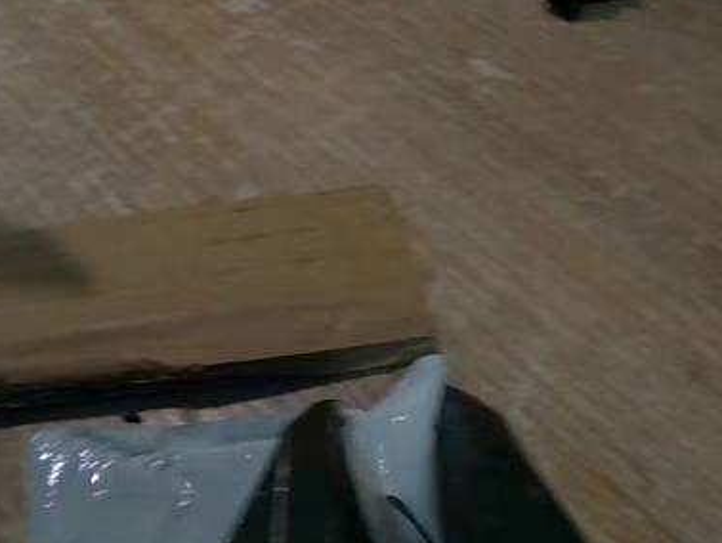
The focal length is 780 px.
### how far is the spot at column 169, row 142 from the spot at column 67, row 379 in real life
Report lengths in millimeters. Use a full sentence.
Measured point to point, the spot at column 67, row 379 and the spot at column 169, row 142 are 56 mm apart.

### Depth to the spot at column 260, row 398, please. Report lengths in millimeters. Use a full sentence.
The z-distance from the camera to the spot at column 260, row 398 is 120 mm.

### Which of the spot at column 67, row 379 and the spot at column 606, row 211 is at the front, depth-wise? Use a full sentence.
From the camera's viewpoint, the closer of the spot at column 67, row 379 and the spot at column 606, row 211 is the spot at column 67, row 379.

### Distance from the spot at column 260, row 398 to the spot at column 140, row 243, in millimeters? Use a full sentence.
The distance from the spot at column 140, row 243 to the spot at column 260, row 398 is 34 mm.

### distance from camera to the spot at column 140, row 243, in millimeters? Use a full sentence.
The range from the camera to the spot at column 140, row 243 is 130 mm.

### Depth check: which is nearer the camera, the spot at column 459, row 44 or the spot at column 577, row 306? Use a full sentence.
Between the spot at column 459, row 44 and the spot at column 577, row 306, the one more in the foreground is the spot at column 577, row 306.

### How far apart are the spot at column 577, row 306 and the spot at column 459, row 44 in real space, point to point, in millimeters? Use a full sentence.
Going straight from the spot at column 577, row 306 to the spot at column 459, row 44 covers 72 mm.

